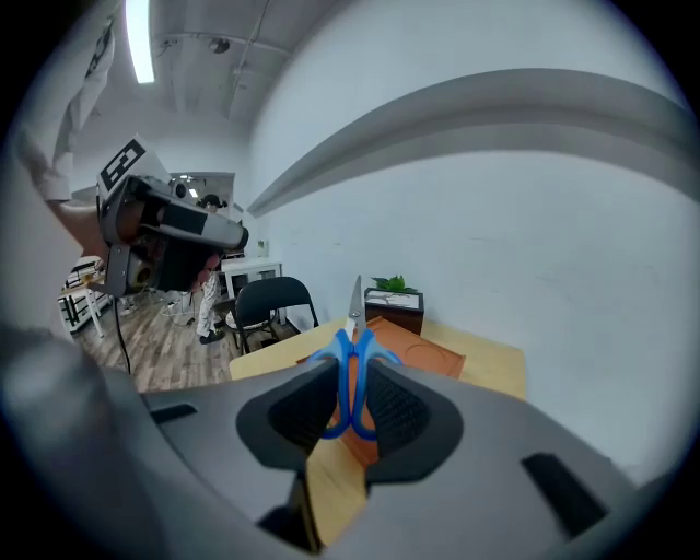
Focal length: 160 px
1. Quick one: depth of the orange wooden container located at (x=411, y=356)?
About 321 millimetres.
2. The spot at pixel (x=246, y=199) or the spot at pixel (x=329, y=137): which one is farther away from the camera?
The spot at pixel (x=246, y=199), I'd say.
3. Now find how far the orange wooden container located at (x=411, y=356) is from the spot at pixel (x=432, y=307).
The distance is about 325 millimetres.
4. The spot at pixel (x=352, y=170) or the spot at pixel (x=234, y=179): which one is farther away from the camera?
The spot at pixel (x=234, y=179) is the farther one.
